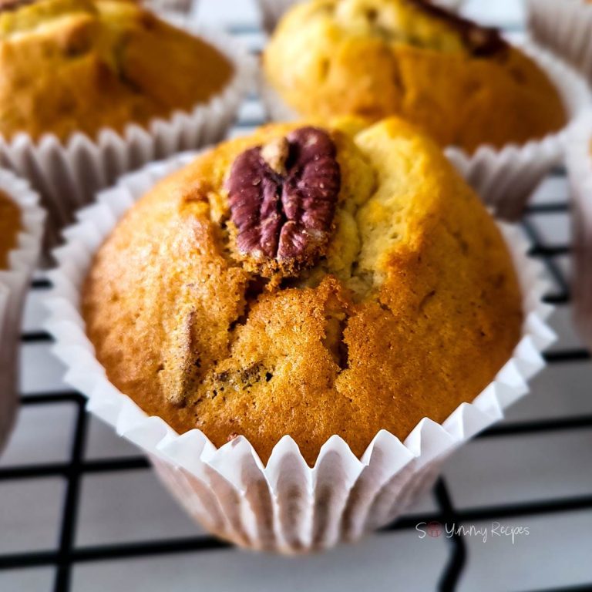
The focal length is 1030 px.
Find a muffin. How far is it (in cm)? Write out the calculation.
Position in the image: (306, 290)
Edges: (81, 309), (512, 269)
Size in pixels = sqrt((512 - 81)**2 + (309 - 269)**2) = 433 px
Real size ~ 6.3 cm
Distance from the camera = focal length * real size / size in pixels = 1030 * 6.3 / 433 = 15.0 cm
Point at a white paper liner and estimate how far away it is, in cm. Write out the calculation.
Position in the image: (285, 478)
Edges: (58, 354), (439, 462)
Size in pixels = sqrt((439 - 58)**2 + (462 - 354)**2) = 396 px
Real size ~ 5.8 cm
Distance from the camera = focal length * real size / size in pixels = 1030 * 5.8 / 396 = 15.1 cm
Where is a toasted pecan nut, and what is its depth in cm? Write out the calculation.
Position in the image: (284, 200)
Edges: (266, 274), (303, 127)
Size in pixels = sqrt((303 - 266)**2 + (274 - 127)**2) = 152 px
Real size ~ 2.2 cm
Distance from the camera = focal length * real size / size in pixels = 1030 * 2.2 / 152 = 14.9 cm
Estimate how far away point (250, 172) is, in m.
0.16
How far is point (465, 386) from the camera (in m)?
0.15
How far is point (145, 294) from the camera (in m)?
0.15
